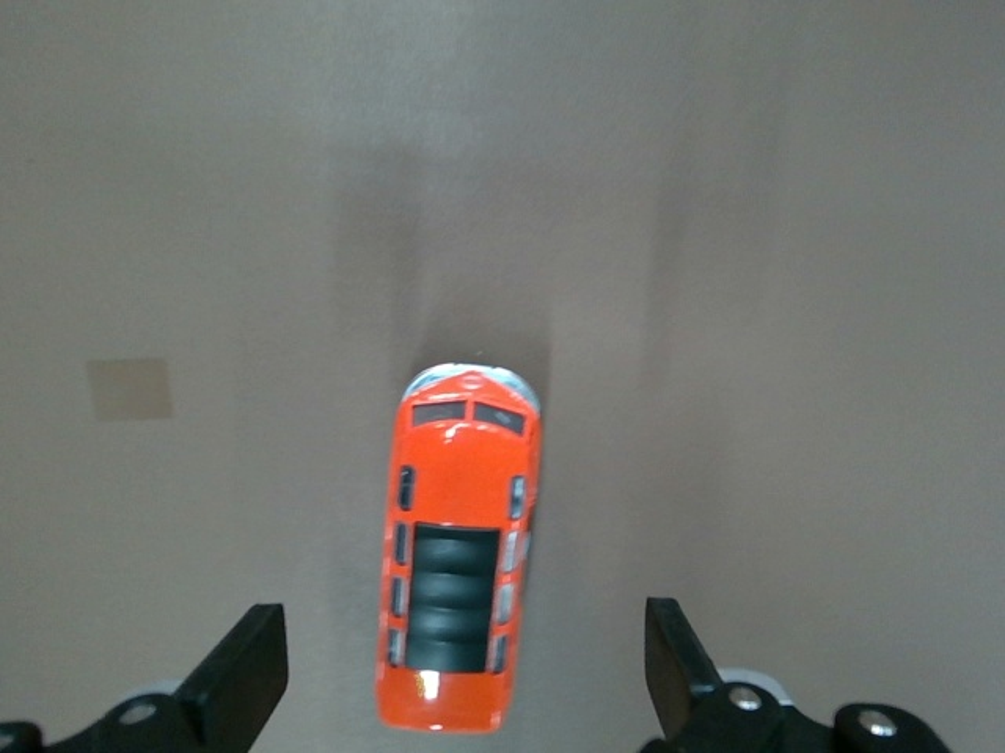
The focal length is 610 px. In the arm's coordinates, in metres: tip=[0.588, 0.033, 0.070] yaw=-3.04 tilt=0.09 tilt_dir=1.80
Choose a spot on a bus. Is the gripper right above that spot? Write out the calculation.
Bus: pixel (457, 549)
Going straight down, the gripper lands at: (473, 566)
Error right in the picture ≈ -0.004 m
Error up in the picture ≈ 0.005 m
Picture right, in the arm's axes = (cos(yaw), sin(yaw)) = (cos(-3.04), sin(-3.04)) = (-0.995, -0.101)
Picture up, in the arm's axes = (-sin(yaw), cos(yaw)) = (0.101, -0.995)
Move = error right × picture right + error up × picture up = -0.004 × (-0.995, -0.101) + 0.005 × (0.101, -0.995) = (0.004, -0.005) m
New position = tip + move = (0.588, 0.033) + (0.004, -0.005) = (0.592, 0.028) m
Distance to move = √(0.004² + (-0.005)²) = 0.006 m
Lined up (within 0.02 m)? 0.006 < 0.02, so yes
